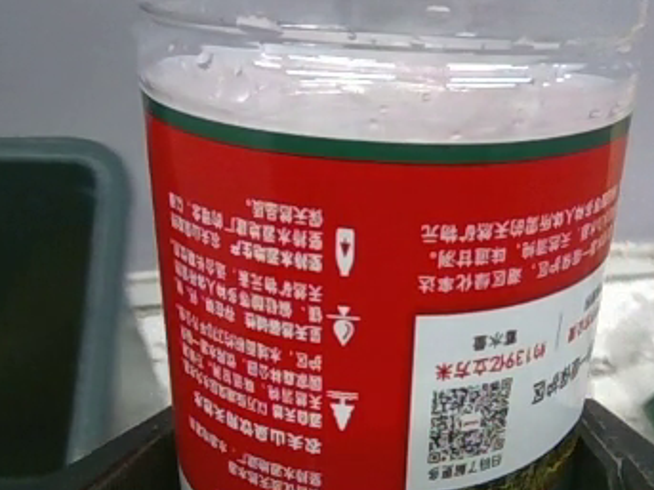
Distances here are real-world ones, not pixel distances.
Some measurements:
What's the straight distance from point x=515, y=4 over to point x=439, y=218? approx 0.023 meters
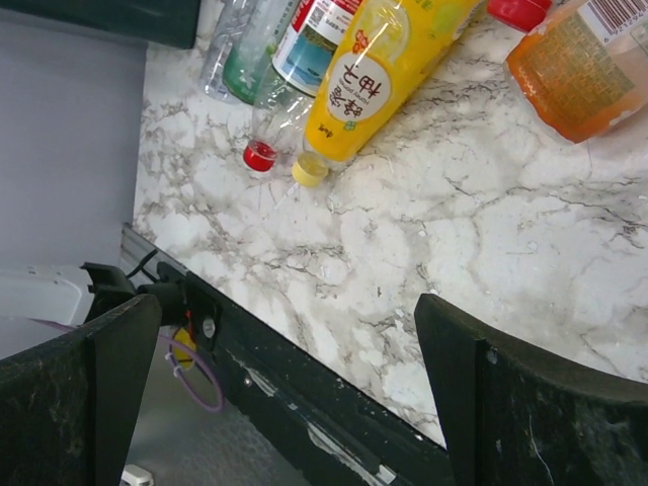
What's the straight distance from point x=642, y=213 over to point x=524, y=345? approx 0.197 meters
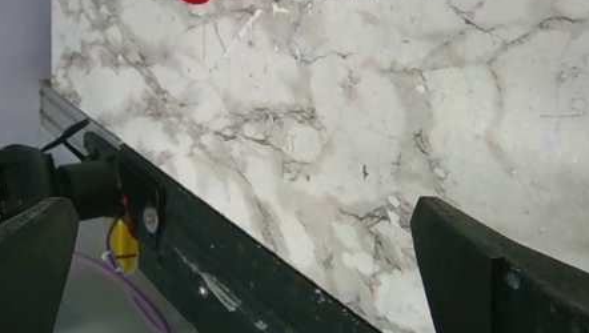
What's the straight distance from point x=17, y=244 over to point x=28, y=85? approx 0.784 meters
